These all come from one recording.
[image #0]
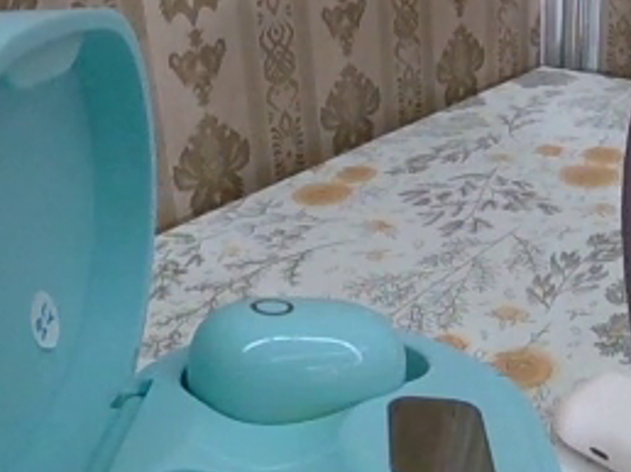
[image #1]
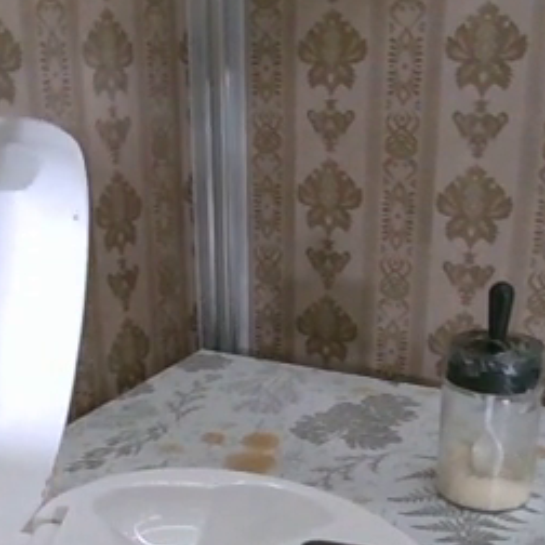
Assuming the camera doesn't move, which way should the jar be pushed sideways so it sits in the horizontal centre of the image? left
